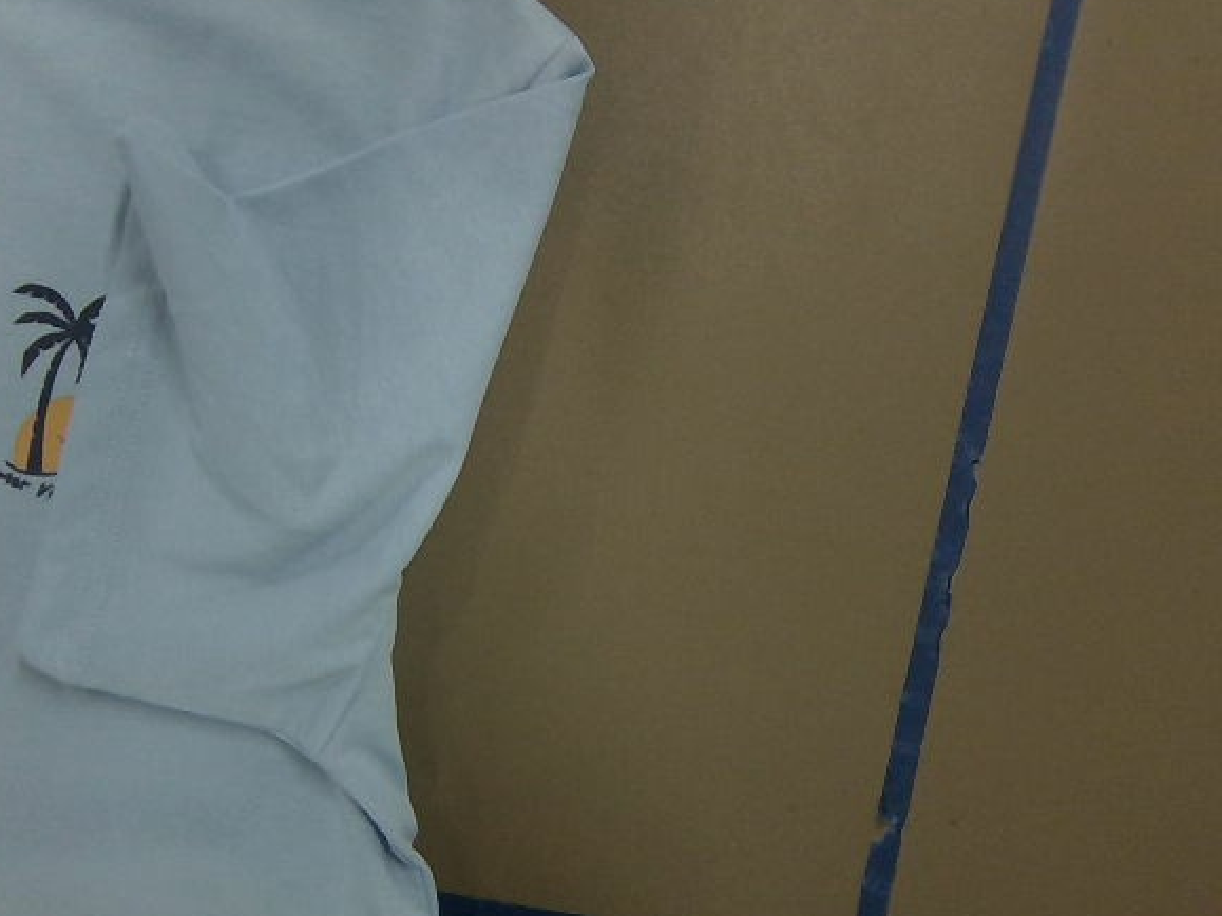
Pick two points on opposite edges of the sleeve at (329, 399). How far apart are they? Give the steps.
Real size: about 12.1 cm
Edge pixels: (93, 344), (469, 432)
Apparent size = sqrt((469 - 93)^2 + (432 - 344)^2) = 386 px
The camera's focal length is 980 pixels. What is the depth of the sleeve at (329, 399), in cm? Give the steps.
Distance = focal length * real size / apparent size = 980 * 12.1 / 386 = 30.7 cm
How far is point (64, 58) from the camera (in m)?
0.31
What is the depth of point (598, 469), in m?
0.32
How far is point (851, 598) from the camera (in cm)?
32.1
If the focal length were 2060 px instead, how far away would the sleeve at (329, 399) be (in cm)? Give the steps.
Distance = focal length * real size / apparent size = 2060 * 12.1 / 386 = 64.6 cm
